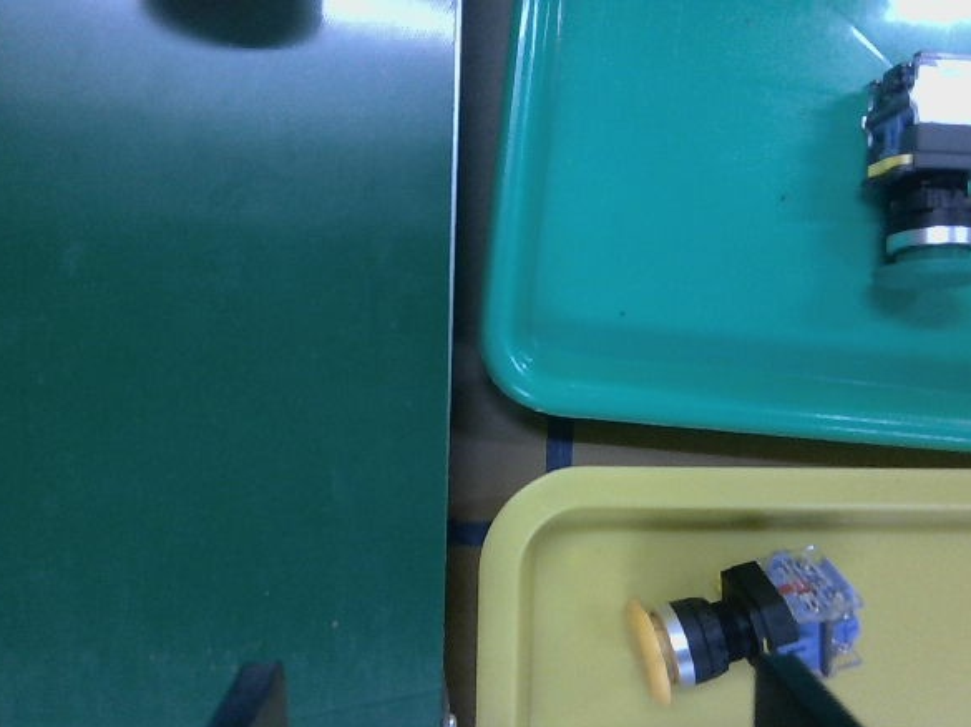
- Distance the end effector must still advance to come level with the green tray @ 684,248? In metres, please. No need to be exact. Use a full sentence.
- Along the tool axis, the green tray @ 684,248 sits beyond the tool tip by 0.14 metres.
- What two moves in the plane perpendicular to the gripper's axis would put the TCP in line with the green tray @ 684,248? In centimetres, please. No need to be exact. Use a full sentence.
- Aligning the claw with the green tray @ 684,248 in the tool frame takes 7 centimetres right and 10 centimetres up.
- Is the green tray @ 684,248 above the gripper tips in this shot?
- Yes.
